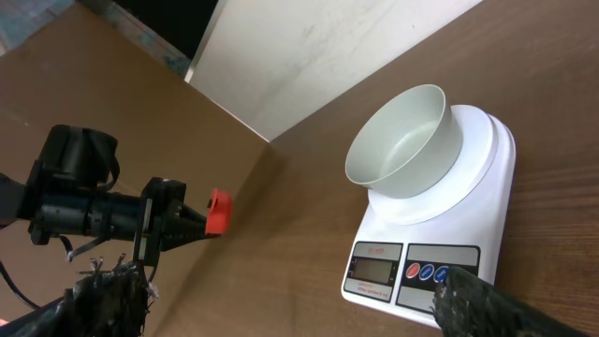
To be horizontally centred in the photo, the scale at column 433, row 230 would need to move left.
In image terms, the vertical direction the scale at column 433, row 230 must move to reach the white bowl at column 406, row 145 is up.
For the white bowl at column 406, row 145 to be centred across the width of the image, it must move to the left.
